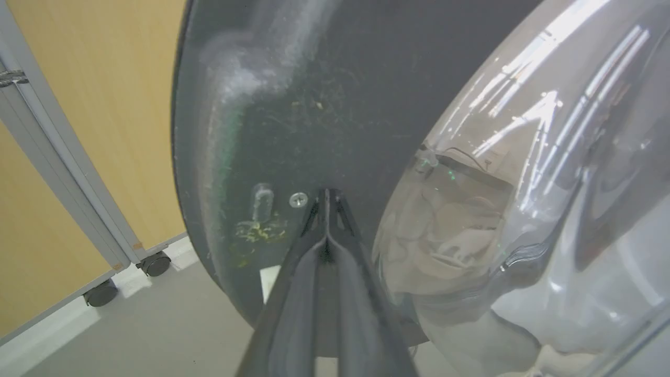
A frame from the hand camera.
Estimate how far from the lens the surface at column 56, row 286 is. Report lengths in cm. Number only.
54.8
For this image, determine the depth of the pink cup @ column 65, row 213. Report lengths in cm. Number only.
not in view
What's the distance from my viewpoint to the surface at column 77, row 122 (cm)? Number only.
45.9
Please identify which of the yellow wood-grain panel @ column 78, row 104 and the surface at column 58, row 259 is nearest the camera.
yellow wood-grain panel @ column 78, row 104
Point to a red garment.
no red garment visible
